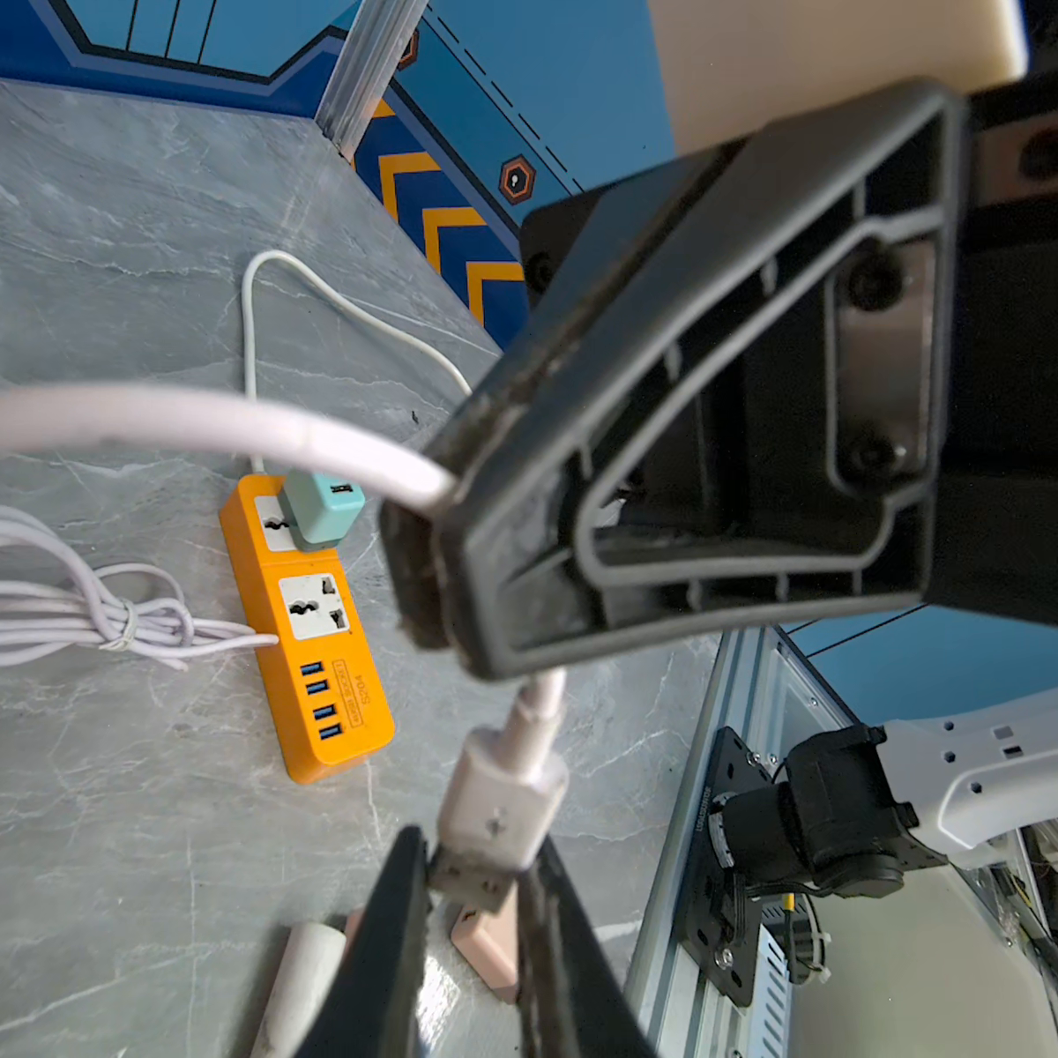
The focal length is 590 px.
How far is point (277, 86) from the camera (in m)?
0.64
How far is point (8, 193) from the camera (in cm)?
37.6
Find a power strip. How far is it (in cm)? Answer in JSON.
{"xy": [326, 696], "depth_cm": 30.2}
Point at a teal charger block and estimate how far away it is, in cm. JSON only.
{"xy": [320, 501], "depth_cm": 31.0}
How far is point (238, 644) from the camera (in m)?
0.31
